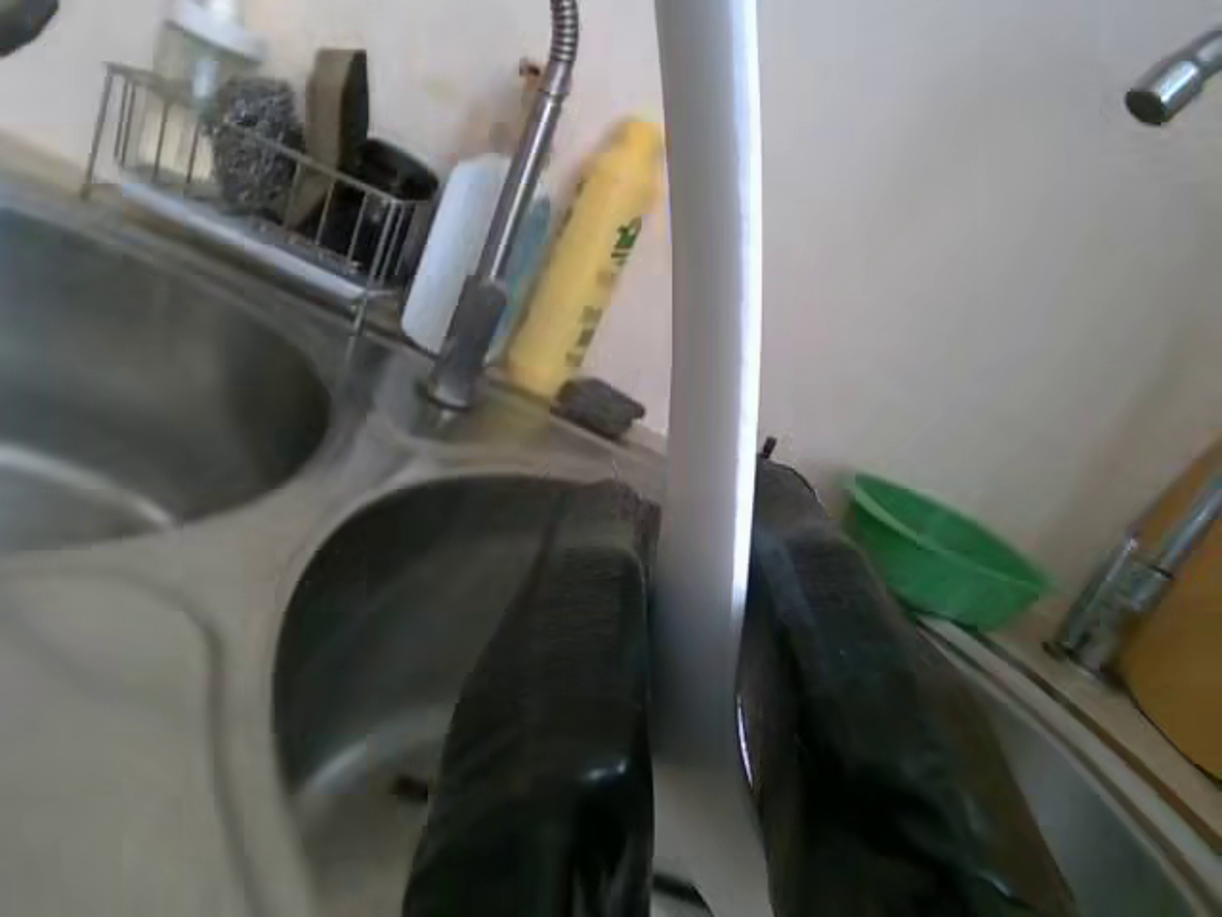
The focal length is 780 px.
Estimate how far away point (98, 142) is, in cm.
55.8
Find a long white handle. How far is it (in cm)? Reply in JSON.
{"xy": [705, 287], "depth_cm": 7.2}
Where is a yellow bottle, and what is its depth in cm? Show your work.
Location: (583, 239)
Edge pixels: (526, 389), (651, 122)
Span in pixels = sqrt((651 - 526)^2 + (389 - 122)^2) = 295 px
True span: about 18.9 cm
Depth = focal length * true span / span in pixels = 780 * 18.9 / 295 = 50.0 cm
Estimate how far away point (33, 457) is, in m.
0.479
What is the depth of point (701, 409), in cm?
7.2
